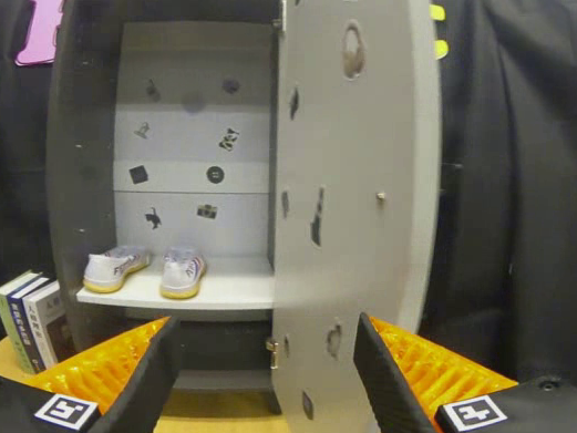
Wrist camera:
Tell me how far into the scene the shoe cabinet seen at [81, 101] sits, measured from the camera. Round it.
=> 0.51 meters
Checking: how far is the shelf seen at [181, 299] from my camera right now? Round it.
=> 0.56 meters
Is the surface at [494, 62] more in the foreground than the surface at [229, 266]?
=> No
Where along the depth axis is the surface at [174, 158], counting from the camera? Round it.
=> 0.76 meters
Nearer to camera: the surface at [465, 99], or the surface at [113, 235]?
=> The surface at [113, 235]
